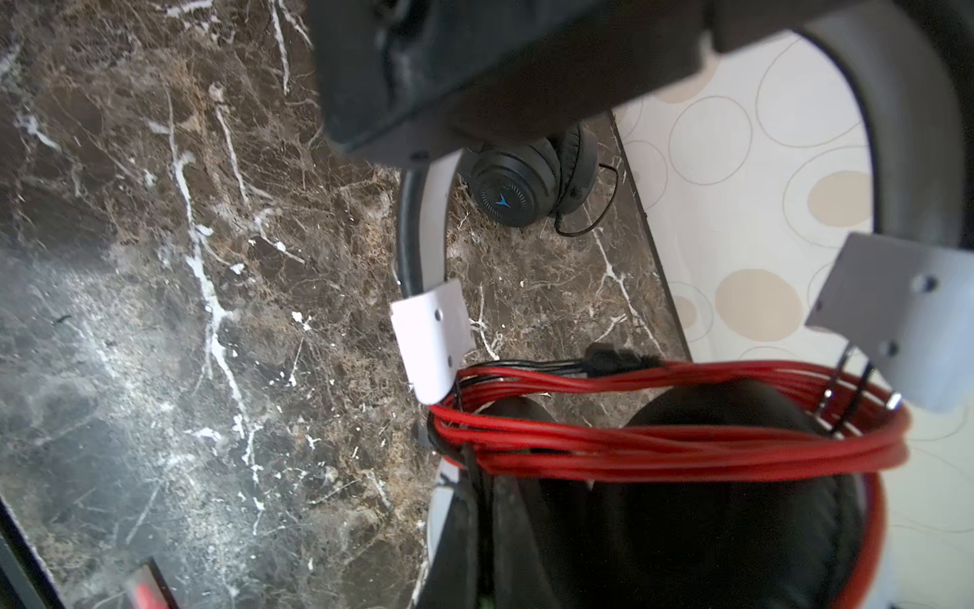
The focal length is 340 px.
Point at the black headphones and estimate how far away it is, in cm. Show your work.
Pixel: (529, 182)
Opposite edges: (476, 203), (596, 174)
Size in pixels = √((596 − 476)² + (203 − 174)²) = 123 px
Real size ≈ 13.3 cm
Distance from the camera = focal length × real size / size in pixels = 340 × 13.3 / 123 = 36.8 cm
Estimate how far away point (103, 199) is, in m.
0.274
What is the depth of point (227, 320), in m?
0.303
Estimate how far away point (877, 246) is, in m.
0.096
